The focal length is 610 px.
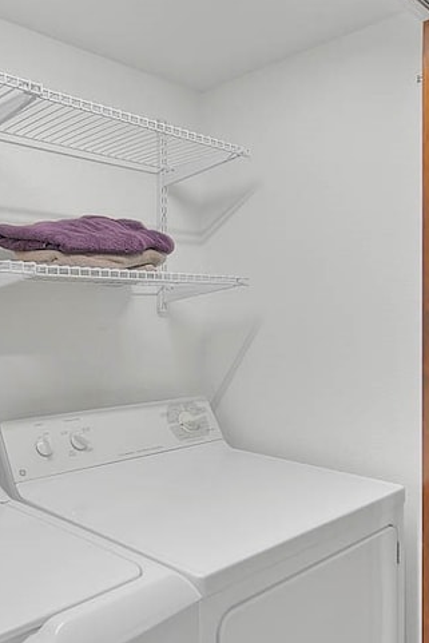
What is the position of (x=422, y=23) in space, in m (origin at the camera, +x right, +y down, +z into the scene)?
(0.53, -0.77, 1.73)

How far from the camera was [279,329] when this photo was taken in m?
2.16

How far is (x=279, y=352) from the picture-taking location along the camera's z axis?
2.15 meters

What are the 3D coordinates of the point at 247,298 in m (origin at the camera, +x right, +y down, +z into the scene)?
(0.11, -0.08, 2.26)

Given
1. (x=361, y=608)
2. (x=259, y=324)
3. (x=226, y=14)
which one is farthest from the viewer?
(x=259, y=324)

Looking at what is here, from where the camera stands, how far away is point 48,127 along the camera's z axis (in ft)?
6.06

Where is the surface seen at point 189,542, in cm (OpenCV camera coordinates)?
(-5, 46, 124)

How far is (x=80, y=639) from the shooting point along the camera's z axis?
0.87 metres

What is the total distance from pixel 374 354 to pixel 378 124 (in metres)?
0.69

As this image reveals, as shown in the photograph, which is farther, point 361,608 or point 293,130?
point 293,130

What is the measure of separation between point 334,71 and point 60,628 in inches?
71.4

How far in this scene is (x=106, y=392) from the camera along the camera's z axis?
6.64 feet

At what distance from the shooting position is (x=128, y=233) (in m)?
1.71

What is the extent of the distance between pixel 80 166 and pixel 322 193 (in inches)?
31.0

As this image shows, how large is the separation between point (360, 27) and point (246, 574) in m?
1.63

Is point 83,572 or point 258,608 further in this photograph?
point 258,608

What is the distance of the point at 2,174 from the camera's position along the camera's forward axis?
1.76 m

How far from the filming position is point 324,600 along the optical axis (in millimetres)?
1412

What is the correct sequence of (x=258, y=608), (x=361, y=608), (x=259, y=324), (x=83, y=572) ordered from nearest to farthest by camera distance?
(x=83, y=572)
(x=258, y=608)
(x=361, y=608)
(x=259, y=324)

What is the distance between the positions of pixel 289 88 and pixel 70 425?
134 cm

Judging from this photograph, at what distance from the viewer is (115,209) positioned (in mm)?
2087

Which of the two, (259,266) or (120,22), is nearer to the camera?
(120,22)

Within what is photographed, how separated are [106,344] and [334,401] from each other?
2.53 feet
